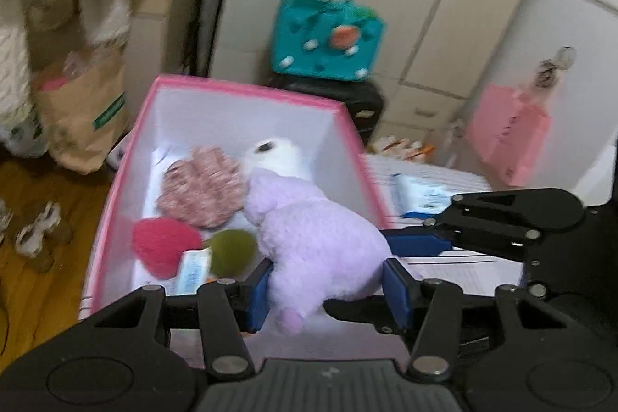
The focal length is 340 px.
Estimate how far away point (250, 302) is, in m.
0.109
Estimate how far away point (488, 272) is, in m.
0.423
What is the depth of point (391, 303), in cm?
12.8
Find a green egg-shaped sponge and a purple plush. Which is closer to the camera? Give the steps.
Green egg-shaped sponge: pixel (233, 247), depth ~ 28.7 cm
Purple plush: pixel (325, 251), depth ~ 14.7 cm
Comparison: 14.7 < 28.7
Closer: purple plush
